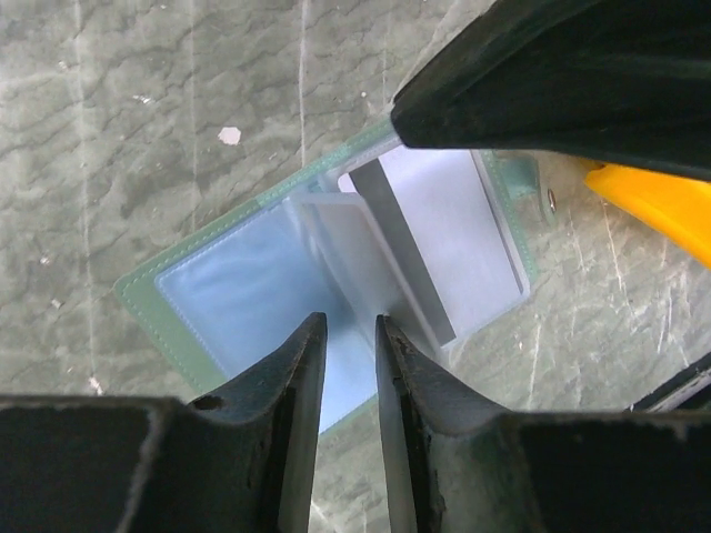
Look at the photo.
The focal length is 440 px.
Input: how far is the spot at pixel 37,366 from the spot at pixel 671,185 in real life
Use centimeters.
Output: Just about 26.0 cm.
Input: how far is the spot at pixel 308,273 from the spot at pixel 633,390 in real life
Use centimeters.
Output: Just about 22.5 cm.
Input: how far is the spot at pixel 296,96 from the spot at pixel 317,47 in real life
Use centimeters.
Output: Just about 2.0 cm.
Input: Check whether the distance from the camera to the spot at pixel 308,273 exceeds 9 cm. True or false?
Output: true
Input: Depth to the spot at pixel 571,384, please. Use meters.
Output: I'd estimate 0.245 m.
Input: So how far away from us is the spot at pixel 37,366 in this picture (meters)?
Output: 0.150 m, roughly.
